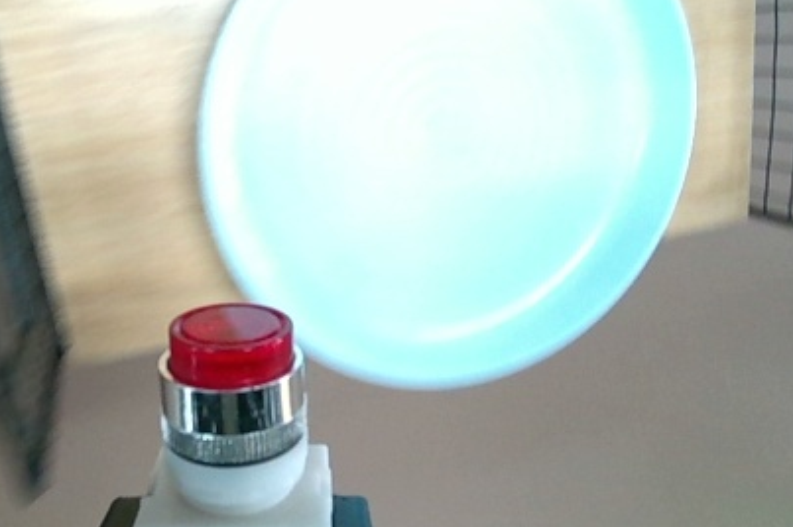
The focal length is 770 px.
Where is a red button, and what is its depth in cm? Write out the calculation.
Location: (227, 347)
Opposite edges: (170, 347), (292, 347)
Size in pixels = 292 - 170 = 122 px
Physical size: about 2.2 cm
Distance = focal length * physical size / size in pixels = 770 * 2.2 / 122 = 13.9 cm
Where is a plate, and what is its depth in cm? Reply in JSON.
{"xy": [449, 107], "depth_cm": 28.4}
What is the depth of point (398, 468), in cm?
52.1
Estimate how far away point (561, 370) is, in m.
0.527
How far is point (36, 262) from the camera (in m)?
0.256
